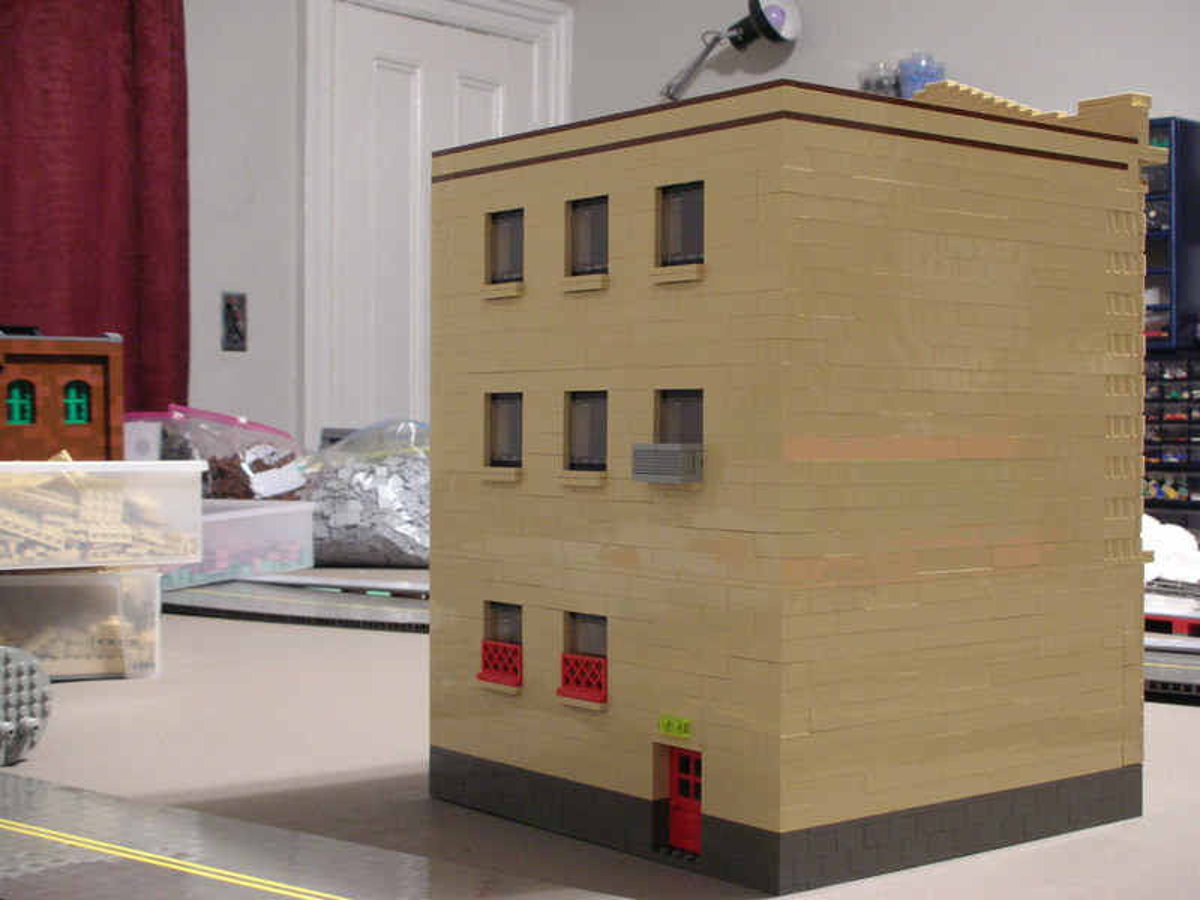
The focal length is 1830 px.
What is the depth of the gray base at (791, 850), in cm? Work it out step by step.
Edge pixels: (434, 797), (1140, 815)
Actual span ≈ 35.4 cm
Apparent span = √((1140 − 434)² + (815 − 797)²) = 706 px
Depth = focal length × actual span ÷ apparent span = 1830 × 35.4 ÷ 706 = 91.8 cm
